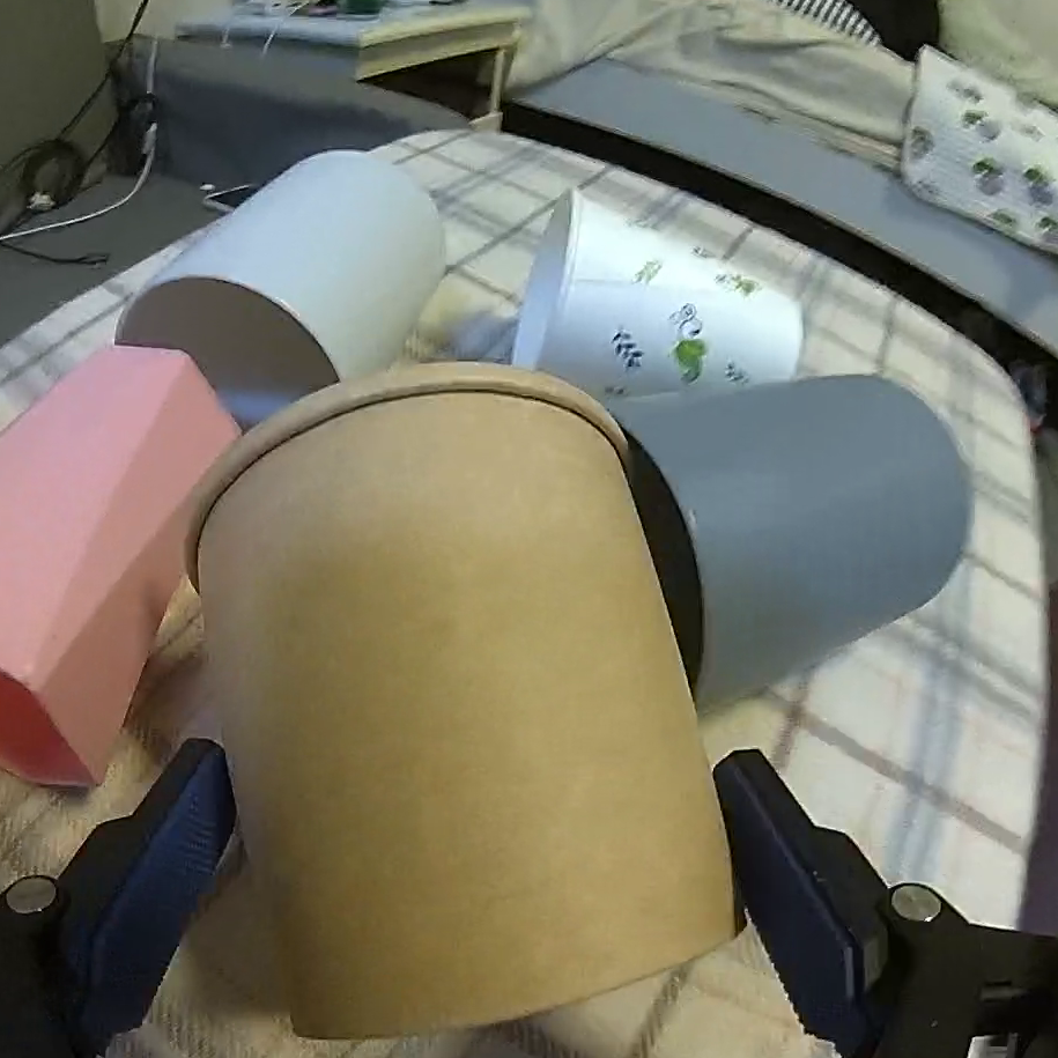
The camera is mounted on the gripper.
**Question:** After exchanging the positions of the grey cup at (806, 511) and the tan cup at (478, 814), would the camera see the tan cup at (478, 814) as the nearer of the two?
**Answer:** no

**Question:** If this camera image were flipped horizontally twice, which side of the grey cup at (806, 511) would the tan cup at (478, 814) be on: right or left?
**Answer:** left

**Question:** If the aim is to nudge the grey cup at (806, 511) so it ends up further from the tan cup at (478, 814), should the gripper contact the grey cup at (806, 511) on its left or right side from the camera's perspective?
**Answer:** left

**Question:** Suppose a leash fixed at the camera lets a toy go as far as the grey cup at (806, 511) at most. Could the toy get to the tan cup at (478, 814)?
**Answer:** yes

